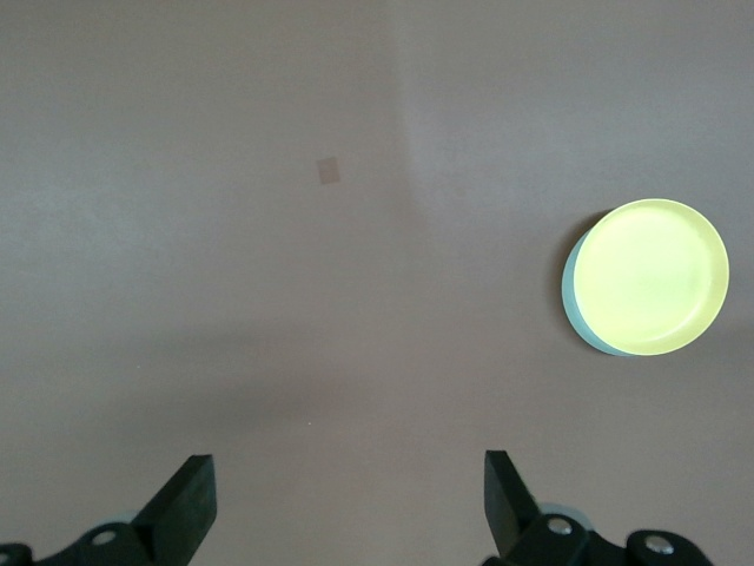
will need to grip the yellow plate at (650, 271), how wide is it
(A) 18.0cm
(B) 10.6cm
(A)
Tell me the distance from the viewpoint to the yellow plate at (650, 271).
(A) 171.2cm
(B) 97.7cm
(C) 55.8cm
(C)
